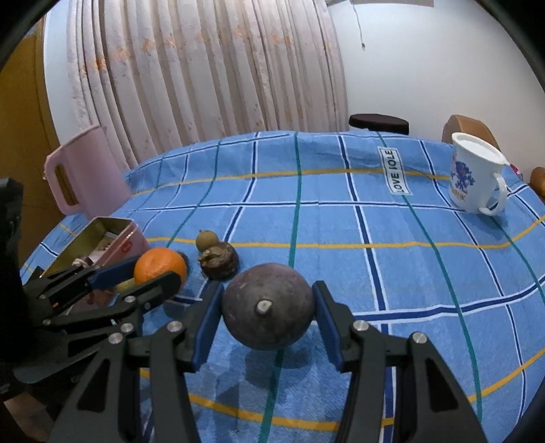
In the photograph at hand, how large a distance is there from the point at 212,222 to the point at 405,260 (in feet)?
0.759

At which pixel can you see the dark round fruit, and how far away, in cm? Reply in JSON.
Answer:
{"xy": [268, 310], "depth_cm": 8.6}

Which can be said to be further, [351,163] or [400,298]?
[351,163]

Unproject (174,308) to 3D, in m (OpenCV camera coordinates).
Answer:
(-0.085, 0.070, 0.172)

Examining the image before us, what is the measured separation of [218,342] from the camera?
0.142 meters

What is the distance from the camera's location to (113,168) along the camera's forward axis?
1.256ft

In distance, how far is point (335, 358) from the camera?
0.216ft

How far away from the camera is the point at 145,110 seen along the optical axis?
821 mm

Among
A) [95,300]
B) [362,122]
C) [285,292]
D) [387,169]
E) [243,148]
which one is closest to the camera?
[285,292]

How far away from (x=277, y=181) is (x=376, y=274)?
0.701 feet

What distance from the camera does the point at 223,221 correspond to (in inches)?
10.52

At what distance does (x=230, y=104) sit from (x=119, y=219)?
1.224 meters

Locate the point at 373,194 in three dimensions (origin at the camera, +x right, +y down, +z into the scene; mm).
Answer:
(150, -55, 260)

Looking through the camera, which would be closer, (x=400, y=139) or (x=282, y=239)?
(x=282, y=239)

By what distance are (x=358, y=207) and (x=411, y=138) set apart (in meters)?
0.202

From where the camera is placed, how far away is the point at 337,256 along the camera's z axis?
0.616 ft

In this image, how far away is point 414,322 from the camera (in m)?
0.117

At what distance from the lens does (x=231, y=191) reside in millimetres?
330
